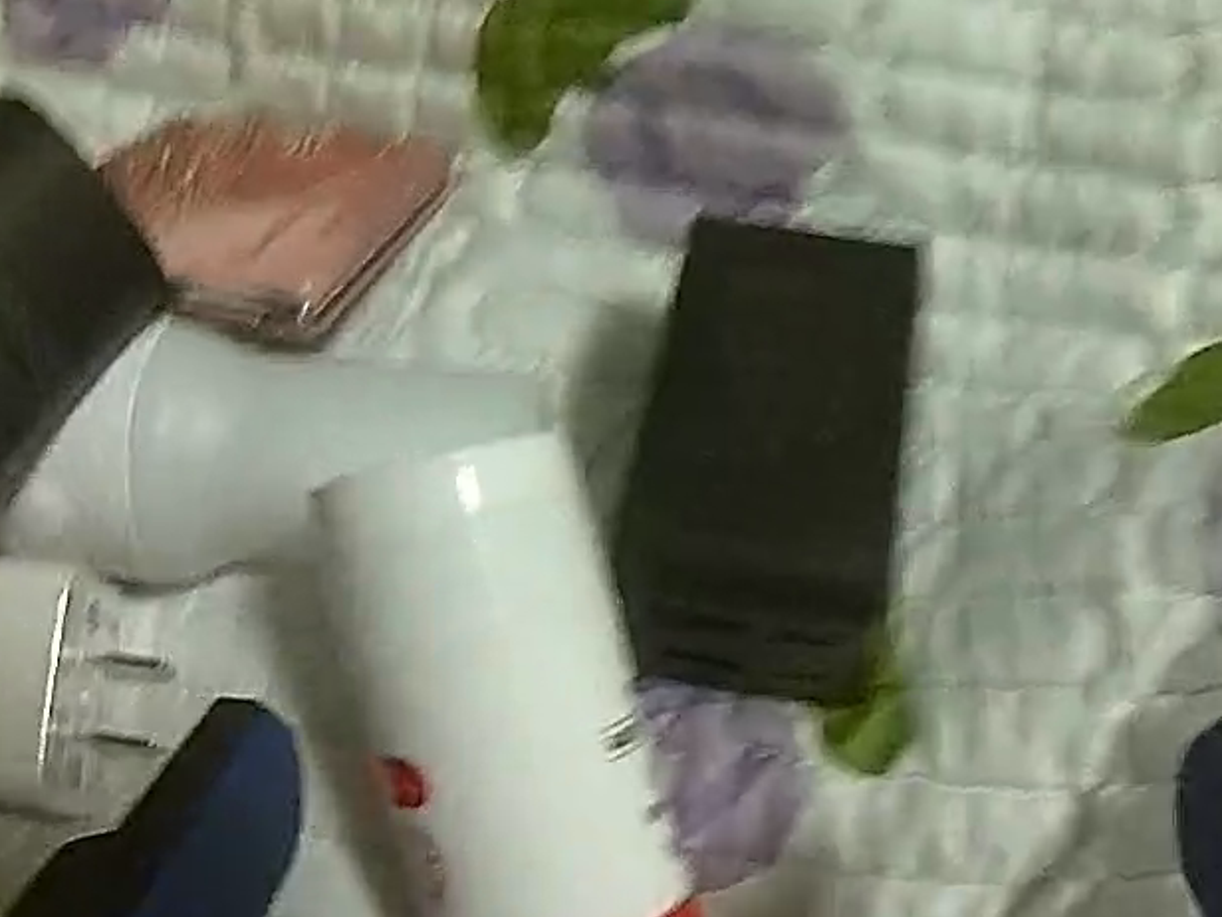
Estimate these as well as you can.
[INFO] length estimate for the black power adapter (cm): 7
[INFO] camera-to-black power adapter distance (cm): 15
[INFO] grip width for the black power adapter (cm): 3
